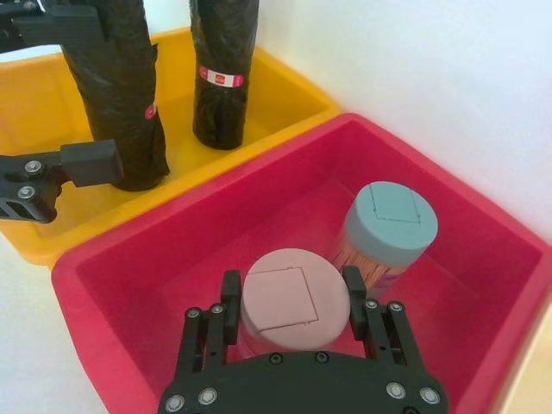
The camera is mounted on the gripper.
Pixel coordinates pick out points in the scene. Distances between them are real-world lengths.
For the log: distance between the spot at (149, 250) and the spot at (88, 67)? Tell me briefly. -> approx 4.1 in
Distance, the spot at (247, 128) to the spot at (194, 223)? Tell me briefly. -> I'd say 6.2 in.
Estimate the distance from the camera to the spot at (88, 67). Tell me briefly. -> It's about 7.1 in away.
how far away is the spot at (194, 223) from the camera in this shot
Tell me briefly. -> Approximately 7.9 in.
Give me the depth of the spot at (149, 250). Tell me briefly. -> Looks like 7.3 in.
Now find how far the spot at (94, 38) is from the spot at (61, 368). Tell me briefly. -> approx 7.0 in
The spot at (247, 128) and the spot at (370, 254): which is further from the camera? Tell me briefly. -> The spot at (247, 128), it's more distant.
